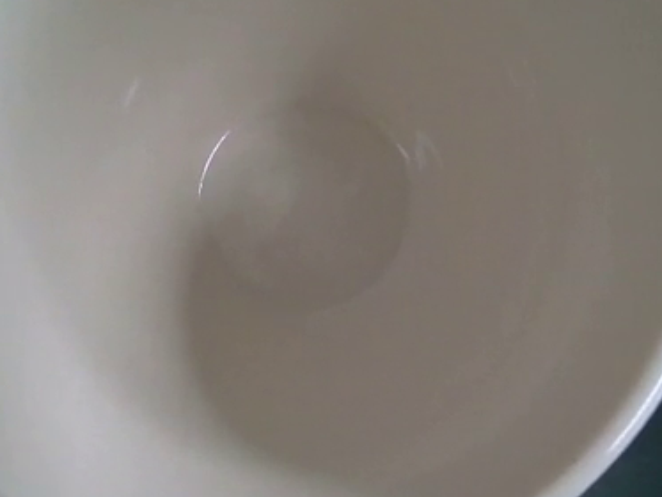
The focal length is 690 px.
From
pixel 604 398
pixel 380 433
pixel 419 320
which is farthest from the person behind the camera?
pixel 419 320

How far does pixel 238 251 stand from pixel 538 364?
0.208ft

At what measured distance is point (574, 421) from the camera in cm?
7.1

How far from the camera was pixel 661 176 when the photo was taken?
7.6 centimetres

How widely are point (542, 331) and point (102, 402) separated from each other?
57 mm

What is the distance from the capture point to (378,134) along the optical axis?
13.0cm

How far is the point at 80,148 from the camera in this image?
103mm

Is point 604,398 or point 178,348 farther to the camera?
point 178,348

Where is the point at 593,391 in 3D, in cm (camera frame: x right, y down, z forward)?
(2.7, 1.5, 7.2)

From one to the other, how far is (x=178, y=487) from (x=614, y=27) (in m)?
0.072

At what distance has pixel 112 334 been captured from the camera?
0.325 feet

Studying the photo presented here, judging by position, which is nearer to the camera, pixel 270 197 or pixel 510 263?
pixel 510 263

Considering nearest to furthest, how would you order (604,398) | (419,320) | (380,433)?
(604,398)
(380,433)
(419,320)

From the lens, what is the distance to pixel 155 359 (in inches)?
4.04

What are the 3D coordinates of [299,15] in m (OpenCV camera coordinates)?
(-0.005, -0.037, 0.113)

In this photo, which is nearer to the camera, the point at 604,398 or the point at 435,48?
the point at 604,398

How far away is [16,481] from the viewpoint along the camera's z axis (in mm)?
61

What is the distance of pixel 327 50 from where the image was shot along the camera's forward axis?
119 mm

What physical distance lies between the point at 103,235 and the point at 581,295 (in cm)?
7.0

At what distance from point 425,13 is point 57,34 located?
5.2 centimetres

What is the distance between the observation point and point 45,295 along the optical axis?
0.297 ft

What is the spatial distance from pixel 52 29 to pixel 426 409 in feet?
0.234

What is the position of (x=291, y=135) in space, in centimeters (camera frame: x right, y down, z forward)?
(-0.8, -2.1, 13.1)
